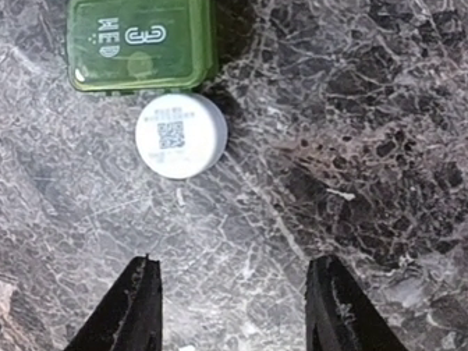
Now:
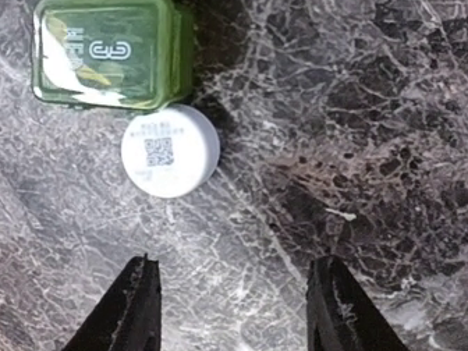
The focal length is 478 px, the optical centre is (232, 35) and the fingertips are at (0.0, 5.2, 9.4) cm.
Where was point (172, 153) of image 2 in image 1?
[183, 135]
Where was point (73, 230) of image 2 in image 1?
[86, 215]
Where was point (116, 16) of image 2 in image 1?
[149, 3]
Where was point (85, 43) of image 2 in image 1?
[121, 31]
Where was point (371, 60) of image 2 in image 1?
[366, 50]
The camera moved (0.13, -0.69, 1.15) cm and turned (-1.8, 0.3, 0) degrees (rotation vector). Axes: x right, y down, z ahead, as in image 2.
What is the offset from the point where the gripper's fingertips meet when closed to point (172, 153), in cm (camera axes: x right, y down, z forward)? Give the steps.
In image 1: (183, 135)
Lens distortion: small
With the camera's turn undone = (183, 135) rotated by (1.8, -0.3, 0) degrees = (181, 119)
Disparity in y = 119 - 153 = -34 px
Pixels from centre = 119 - 35 = 84 px
Depth = (focal length * move down - pixels from centre * move ahead) / disparity = (478 * (-0.69) - 84 * 1.15) / (-34) = (-329.82 - 96.6) / (-34) = -426.42 / (-34) = 12.5 cm
Right of the camera = (x - centre x) * depth / focal length = (172 - 232) * 12.5 / 478 = -1.6 cm
Down from the camera = (y - centre y) * depth / focal length = (153 - 35) * 12.5 / 478 = 3.1 cm
From the fingertips = (right, down, depth) - fingertips = (-1.6, 3.1, 12.5) - (0.0, 5.2, 9.4) = (-1.6, -2.1, 3.1) cm
Would the fingertips close on that exact spot? no
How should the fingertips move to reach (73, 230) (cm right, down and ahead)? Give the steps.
In image 1: (86, 215)
Lens distortion: too large to triangulate
Depth: about 14.2 cm
Right of the camera: about -5.2 cm
Down from the camera: about 6.4 cm
From the fingertips = (right, down, depth) - fingertips = (-5.2, 6.4, 14.2) - (0.0, 5.2, 9.4) = (-5.2, 1.2, 4.8) cm
Would the fingertips close on that exact spot? no
